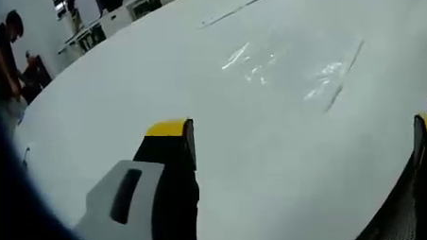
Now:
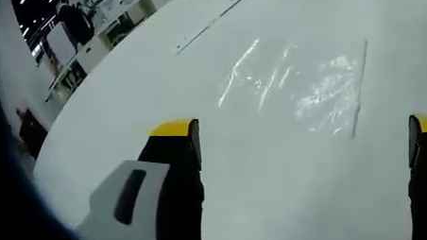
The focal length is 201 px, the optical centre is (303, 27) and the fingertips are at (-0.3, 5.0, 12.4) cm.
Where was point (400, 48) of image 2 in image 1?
[390, 51]
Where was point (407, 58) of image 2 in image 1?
[394, 60]
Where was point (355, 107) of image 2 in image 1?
[336, 91]
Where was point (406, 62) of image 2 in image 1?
[392, 63]
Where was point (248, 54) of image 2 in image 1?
[261, 38]
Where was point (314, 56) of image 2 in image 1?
[315, 47]
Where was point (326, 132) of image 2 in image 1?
[306, 107]
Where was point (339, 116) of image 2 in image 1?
[321, 96]
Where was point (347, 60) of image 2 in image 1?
[341, 54]
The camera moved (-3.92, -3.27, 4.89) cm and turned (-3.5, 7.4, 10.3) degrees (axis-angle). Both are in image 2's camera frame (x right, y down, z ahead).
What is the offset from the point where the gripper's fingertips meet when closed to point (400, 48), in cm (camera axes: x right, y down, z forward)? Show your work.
Match in image 1: (390, 51)
Lens distortion: large, but it has little effect on this depth
With the camera's turn undone = (390, 51) rotated by (3.5, -7.4, -10.3) degrees = (362, 25)
Disparity in x = 362 - 400 = -38 px
Pixels from centre = 362 - 303 = 59 px
Depth = (focal length * move right - pixels from centre * move ahead) / disparity = (201 * (-3.92) - 59 * 4.89) / (-38) = (-787.92 - 288.51) / (-38) = -1076.43 / (-38) = 28.3 cm
Right of the camera: about 14.8 cm
Down from the camera: about 3.2 cm
From the fingertips = (right, down, depth) - fingertips = (14.8, 3.2, 28.3) - (-0.3, 5.0, 12.4) = (15.1, -1.8, 15.9) cm
Would closing now pinch that exact spot? no
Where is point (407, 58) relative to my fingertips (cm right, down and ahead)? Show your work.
Match in image 1: (394, 60)
Lens distortion: large, but it has little effect on this depth
With the camera's turn undone = (394, 60) rotated by (3.5, -7.4, -10.3) degrees = (367, 33)
Disparity in x = 367 - 407 = -40 px
Pixels from centre = 367 - 303 = 64 px
Depth = (focal length * move right - pixels from centre * move ahead) / disparity = (201 * (-3.92) - 64 * 4.89) / (-40) = (-787.92 - 312.96) / (-40) = -1100.88 / (-40) = 27.5 cm
Right of the camera: about 15.9 cm
Down from the camera: about 4.6 cm
From the fingertips = (right, down, depth) - fingertips = (15.9, 4.6, 27.5) - (-0.3, 5.0, 12.4) = (16.2, -0.4, 15.1) cm
Would closing now pinch that exact spot? no
